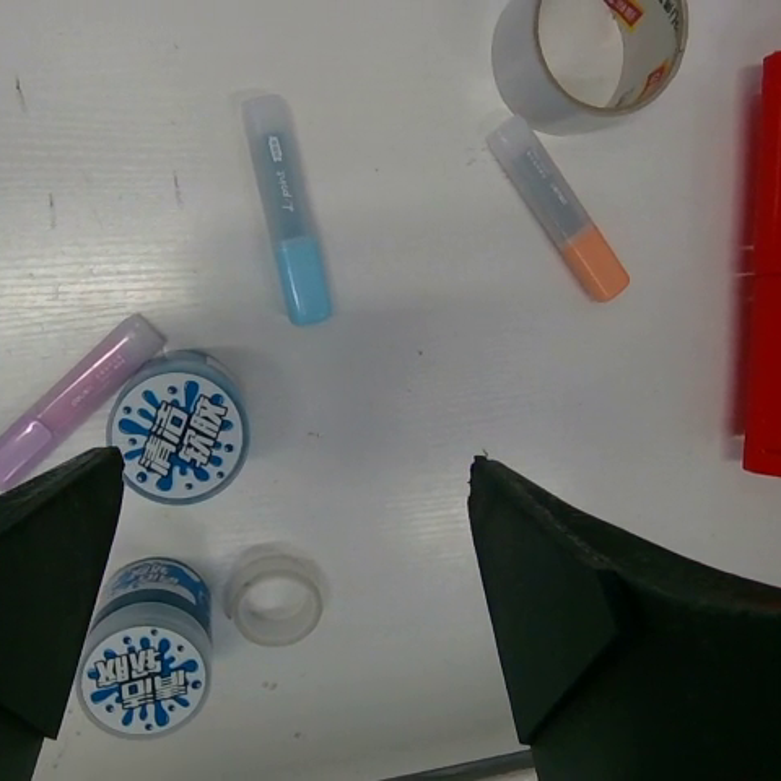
true length of the orange marker at 557,207: 12cm
the grey tape roll distance from viewpoint: 36cm
the light-blue marker at 290,251 distance from lens: 33cm
the lilac marker at 67,423 depth (from camera): 34cm
